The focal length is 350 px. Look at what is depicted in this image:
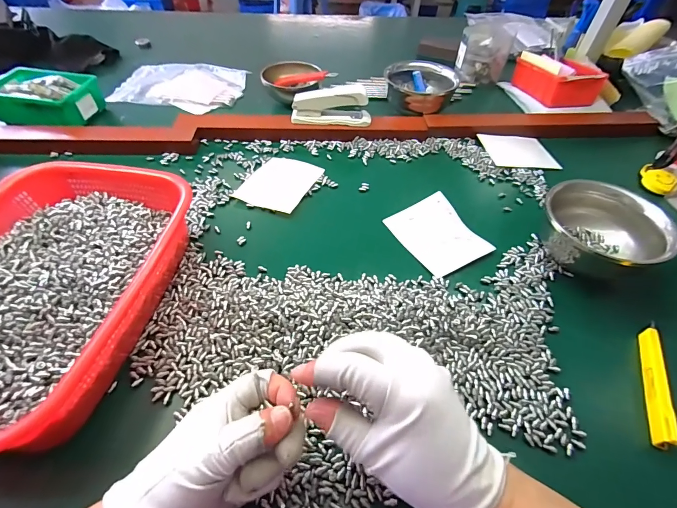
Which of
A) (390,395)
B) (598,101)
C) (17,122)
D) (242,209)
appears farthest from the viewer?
(598,101)

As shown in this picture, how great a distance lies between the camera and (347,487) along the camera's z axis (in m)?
0.259

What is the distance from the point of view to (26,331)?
0.970 feet

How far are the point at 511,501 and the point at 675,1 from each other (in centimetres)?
181.3

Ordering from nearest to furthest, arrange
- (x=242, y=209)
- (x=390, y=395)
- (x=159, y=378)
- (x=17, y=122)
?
(x=390, y=395)
(x=159, y=378)
(x=242, y=209)
(x=17, y=122)

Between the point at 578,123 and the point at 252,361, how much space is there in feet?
2.128

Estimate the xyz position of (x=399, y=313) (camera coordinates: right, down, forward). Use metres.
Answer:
(0.060, 0.059, 0.343)

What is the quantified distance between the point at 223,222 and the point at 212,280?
98 millimetres

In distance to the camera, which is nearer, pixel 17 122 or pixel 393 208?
pixel 393 208

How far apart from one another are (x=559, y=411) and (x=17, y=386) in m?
0.431

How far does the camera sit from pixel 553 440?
0.932ft

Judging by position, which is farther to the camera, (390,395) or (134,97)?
(134,97)

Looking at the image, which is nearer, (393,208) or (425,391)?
(425,391)

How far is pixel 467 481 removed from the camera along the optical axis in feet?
0.635

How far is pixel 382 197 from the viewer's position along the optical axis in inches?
19.03

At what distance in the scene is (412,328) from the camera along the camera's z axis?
0.334 metres

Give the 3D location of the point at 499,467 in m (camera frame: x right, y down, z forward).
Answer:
(0.097, 0.128, 0.210)

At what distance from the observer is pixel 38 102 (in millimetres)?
531

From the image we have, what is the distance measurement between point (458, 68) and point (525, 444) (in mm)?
703

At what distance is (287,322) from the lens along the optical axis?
33.0 centimetres

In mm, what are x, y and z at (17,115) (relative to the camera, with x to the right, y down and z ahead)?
(-504, -217, 548)

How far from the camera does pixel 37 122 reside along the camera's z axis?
55.8cm

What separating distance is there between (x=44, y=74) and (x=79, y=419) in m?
0.606
